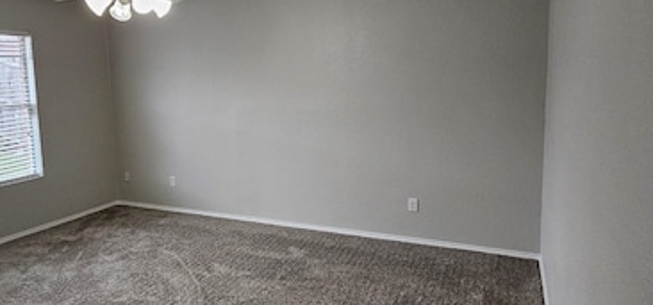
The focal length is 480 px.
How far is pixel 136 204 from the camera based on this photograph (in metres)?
5.51

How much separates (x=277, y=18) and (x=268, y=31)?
149 millimetres

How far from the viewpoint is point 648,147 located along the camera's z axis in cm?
99

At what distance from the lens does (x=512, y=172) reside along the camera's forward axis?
12.7ft

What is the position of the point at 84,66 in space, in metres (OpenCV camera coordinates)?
(-2.60, -0.92, 4.98)

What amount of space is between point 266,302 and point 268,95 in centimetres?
210

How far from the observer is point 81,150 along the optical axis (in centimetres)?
505

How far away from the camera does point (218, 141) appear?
16.3ft

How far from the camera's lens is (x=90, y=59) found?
5.03 m

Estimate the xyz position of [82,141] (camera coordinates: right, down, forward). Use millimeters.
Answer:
(-2643, -120, 5053)

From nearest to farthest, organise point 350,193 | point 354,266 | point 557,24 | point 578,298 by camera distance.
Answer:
point 578,298 < point 557,24 < point 354,266 < point 350,193

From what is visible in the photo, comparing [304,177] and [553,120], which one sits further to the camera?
[304,177]

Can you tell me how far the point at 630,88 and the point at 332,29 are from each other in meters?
3.30

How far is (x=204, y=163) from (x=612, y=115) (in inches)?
168

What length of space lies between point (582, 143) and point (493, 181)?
2.15 meters

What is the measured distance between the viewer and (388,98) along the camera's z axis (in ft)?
13.6

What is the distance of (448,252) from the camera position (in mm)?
4078

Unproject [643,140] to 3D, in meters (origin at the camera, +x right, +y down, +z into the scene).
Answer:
(0.65, -0.03, 1.03)

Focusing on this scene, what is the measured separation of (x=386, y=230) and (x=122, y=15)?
2.84 m

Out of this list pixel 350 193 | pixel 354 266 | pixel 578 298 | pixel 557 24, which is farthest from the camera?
pixel 350 193

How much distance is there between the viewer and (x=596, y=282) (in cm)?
148

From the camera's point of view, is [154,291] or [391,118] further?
[391,118]

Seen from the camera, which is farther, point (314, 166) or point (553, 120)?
point (314, 166)
